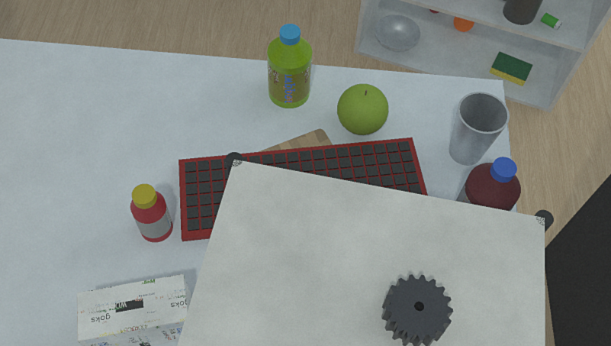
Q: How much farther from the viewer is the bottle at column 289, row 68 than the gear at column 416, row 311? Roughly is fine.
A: Approx. 434 millimeters
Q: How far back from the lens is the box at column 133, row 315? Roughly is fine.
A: Approx. 744 millimeters
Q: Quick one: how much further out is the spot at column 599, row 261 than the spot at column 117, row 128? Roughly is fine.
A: Approx. 330 millimeters
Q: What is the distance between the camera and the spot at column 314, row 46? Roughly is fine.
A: Approx. 1951 millimeters
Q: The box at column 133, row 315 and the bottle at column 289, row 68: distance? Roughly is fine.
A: Approx. 407 millimeters
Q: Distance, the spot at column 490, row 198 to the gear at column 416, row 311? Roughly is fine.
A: Approx. 355 millimeters
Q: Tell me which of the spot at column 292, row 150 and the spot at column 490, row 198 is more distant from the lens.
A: The spot at column 292, row 150
